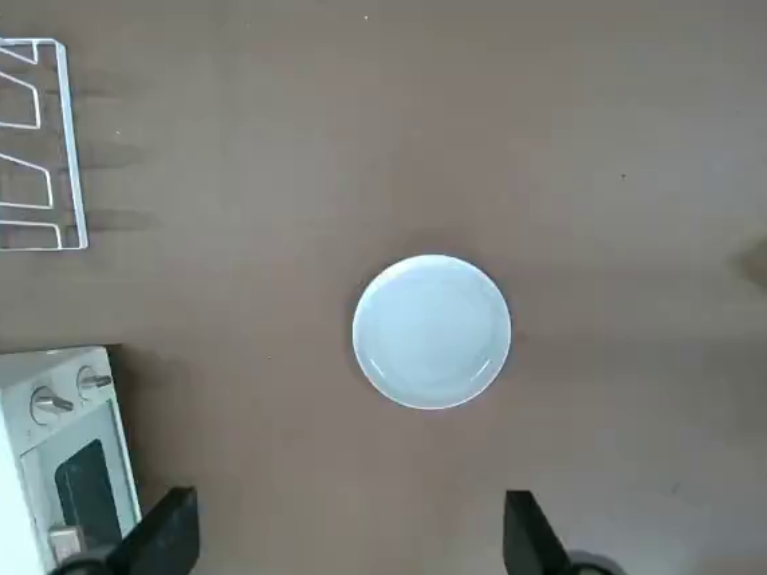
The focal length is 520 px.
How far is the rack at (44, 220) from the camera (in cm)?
58.4
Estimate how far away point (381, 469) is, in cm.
67.0
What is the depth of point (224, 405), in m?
0.659
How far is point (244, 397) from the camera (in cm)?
65.6
